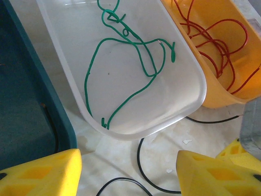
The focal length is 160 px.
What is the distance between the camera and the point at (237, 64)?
32.0 centimeters

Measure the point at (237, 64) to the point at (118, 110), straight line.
26.7 centimeters

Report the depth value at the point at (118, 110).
22.2 centimeters

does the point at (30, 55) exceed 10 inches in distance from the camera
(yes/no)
no

